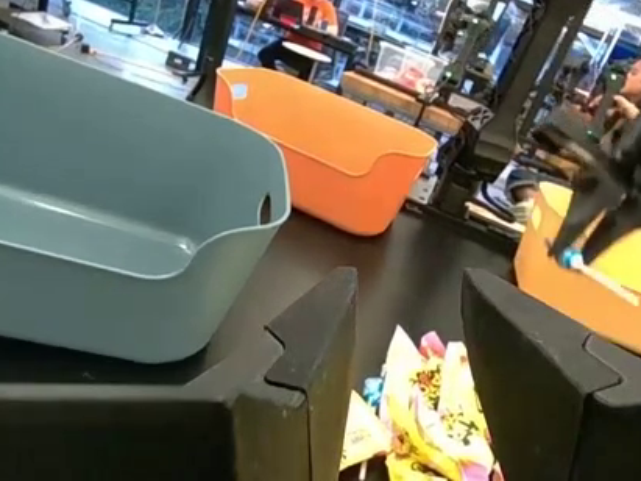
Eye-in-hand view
From the viewpoint of this photo, the blue-grey bin near (75, 202) is 416 mm away.
The Euclidean distance from the gripper fingertips to the yellow packet near (367, 436) is 227 mm.
From the hand's current position, the blue-grey bin near (75, 202) is to the left.
